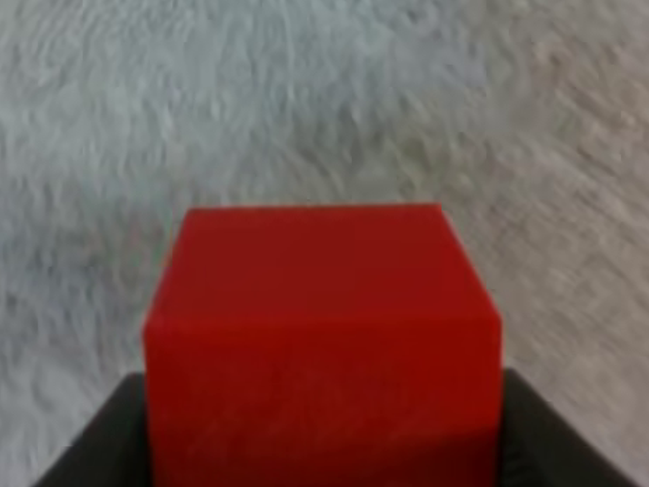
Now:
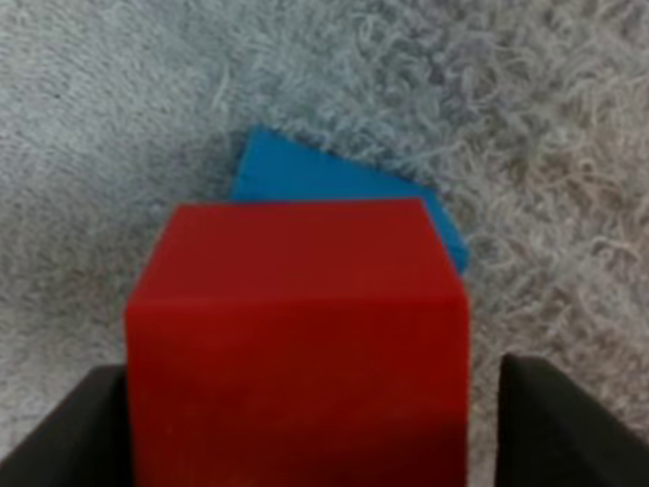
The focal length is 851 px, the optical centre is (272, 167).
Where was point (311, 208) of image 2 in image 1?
moved
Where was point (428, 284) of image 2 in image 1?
on the gripper
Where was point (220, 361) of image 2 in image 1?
moved
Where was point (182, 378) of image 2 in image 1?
moved
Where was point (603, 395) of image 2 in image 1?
out of view
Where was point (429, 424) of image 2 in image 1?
on the gripper
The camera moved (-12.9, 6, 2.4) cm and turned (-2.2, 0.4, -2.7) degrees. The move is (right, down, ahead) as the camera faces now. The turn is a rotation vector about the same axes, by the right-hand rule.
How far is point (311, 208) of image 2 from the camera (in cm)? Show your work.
In image 1: it moved, so can't triangulate
Estimated depth ≈ 13.1 cm
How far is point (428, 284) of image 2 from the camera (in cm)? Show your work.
In image 1: it moves with the camera, so can't triangulate
Estimated depth ≈ 10.3 cm
